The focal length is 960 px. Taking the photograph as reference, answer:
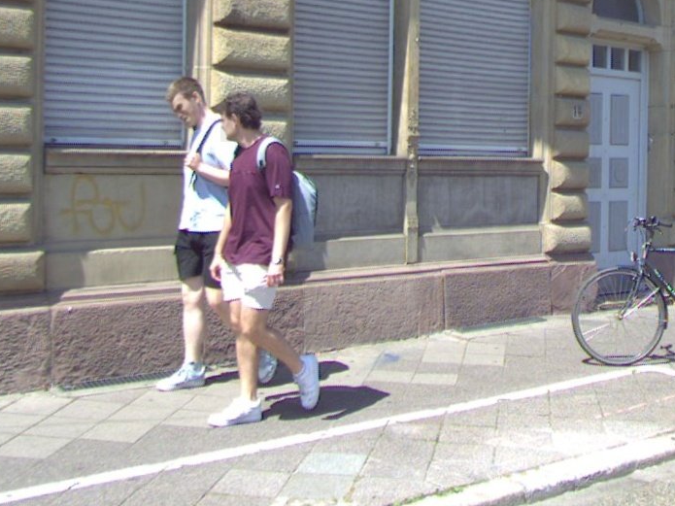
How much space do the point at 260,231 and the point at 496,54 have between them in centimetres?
393

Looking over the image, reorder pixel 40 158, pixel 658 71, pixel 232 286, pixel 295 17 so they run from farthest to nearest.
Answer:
pixel 658 71 → pixel 295 17 → pixel 40 158 → pixel 232 286

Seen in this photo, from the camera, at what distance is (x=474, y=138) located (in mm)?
8433

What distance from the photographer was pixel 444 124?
8.23 meters

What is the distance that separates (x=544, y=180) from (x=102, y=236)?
4081 mm

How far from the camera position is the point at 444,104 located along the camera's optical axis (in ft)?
27.0

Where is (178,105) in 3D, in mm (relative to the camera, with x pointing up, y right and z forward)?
(880, -963, 6015)

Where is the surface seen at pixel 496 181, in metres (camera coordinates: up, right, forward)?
(0.61, 1.42, 8.38)

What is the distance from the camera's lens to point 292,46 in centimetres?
710

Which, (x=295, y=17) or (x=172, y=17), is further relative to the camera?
(x=295, y=17)

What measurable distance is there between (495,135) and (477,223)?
2.79ft

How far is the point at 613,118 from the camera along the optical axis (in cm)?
956

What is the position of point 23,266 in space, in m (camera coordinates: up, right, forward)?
(-0.06, -1.85, 6.04)

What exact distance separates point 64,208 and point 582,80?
15.7 feet

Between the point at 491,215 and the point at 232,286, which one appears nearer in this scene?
the point at 232,286

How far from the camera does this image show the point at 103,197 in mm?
6423

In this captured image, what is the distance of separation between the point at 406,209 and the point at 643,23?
3513 mm

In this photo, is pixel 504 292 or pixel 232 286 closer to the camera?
pixel 232 286

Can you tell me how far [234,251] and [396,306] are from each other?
8.01 feet

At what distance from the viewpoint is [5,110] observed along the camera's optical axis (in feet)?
19.3

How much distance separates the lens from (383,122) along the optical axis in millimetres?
7847

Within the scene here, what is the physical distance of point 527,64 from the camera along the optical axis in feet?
28.5

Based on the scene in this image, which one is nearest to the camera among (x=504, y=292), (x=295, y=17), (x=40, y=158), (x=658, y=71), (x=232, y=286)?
(x=232, y=286)
